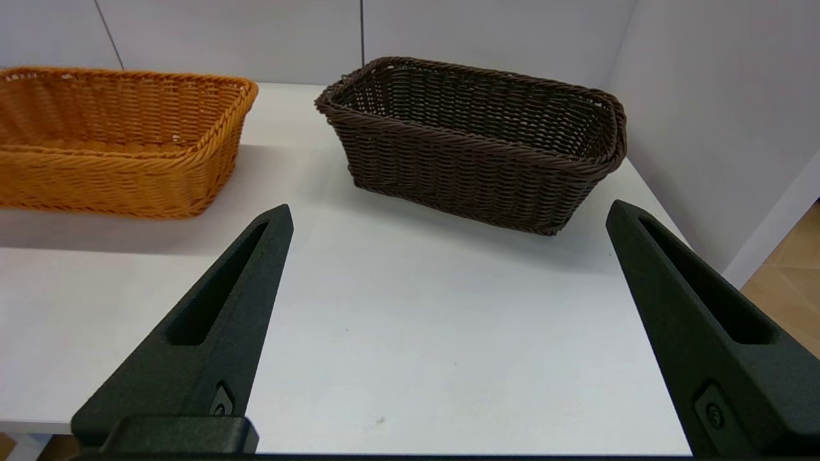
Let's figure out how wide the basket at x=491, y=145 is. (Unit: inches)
10.1in
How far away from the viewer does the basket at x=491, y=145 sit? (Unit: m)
0.342m
